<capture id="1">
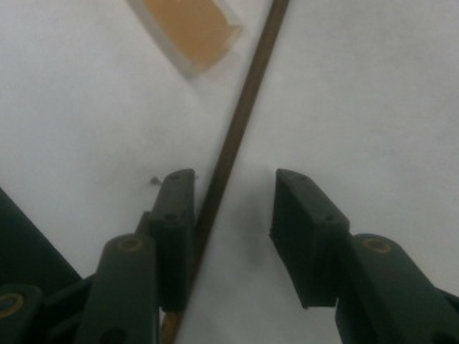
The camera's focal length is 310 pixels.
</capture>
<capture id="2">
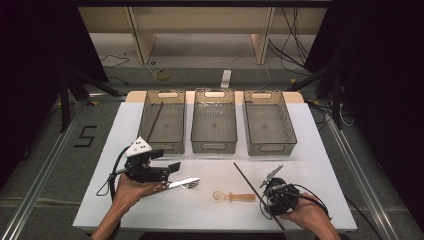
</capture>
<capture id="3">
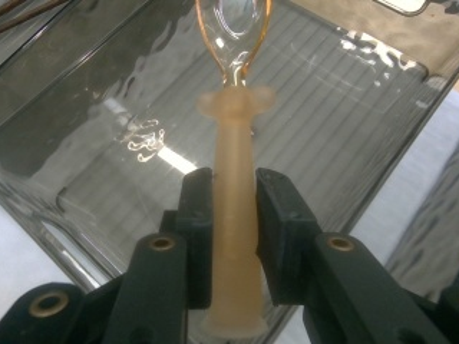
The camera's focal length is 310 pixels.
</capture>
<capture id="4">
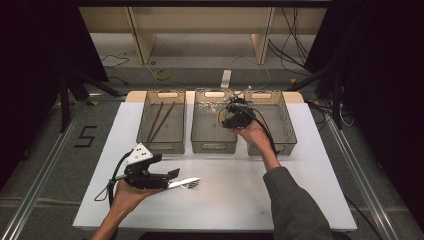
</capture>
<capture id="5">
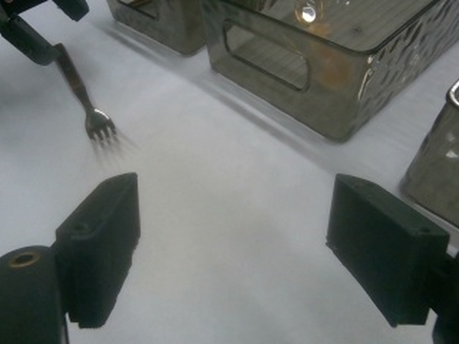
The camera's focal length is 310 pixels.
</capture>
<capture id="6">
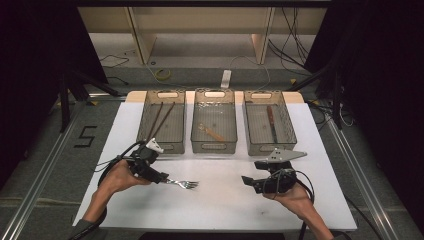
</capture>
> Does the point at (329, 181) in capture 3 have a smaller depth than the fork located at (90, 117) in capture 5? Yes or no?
yes
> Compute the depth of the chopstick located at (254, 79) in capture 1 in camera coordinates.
about 11.1cm
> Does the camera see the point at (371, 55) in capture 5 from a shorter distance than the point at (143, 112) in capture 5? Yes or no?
yes
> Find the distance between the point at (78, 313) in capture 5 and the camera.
about 6.7cm
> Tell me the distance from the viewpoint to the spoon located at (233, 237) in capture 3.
about 8.3cm
